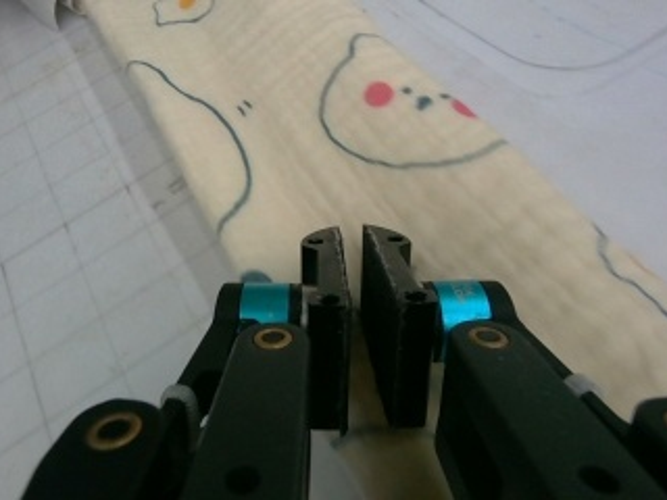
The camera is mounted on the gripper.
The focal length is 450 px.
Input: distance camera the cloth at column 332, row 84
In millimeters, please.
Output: 126 millimetres
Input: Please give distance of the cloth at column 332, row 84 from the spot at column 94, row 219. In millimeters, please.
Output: 89 millimetres
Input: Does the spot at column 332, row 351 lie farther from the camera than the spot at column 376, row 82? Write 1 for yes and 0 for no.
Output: 0
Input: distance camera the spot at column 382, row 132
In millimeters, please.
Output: 112 millimetres
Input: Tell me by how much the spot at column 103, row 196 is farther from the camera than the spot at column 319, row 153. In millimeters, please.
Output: 33 millimetres
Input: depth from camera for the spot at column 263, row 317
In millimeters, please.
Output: 79 millimetres
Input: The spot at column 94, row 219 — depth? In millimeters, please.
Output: 145 millimetres
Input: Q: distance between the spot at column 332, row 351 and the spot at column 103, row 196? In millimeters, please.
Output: 113 millimetres
